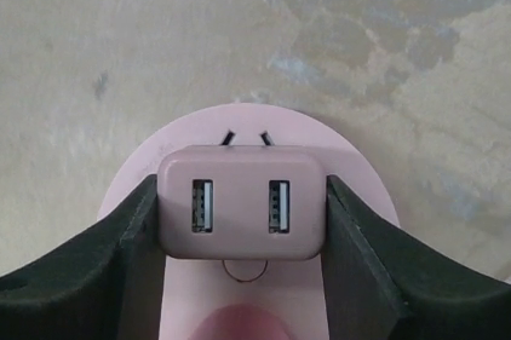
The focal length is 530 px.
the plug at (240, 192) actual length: 0.04 m
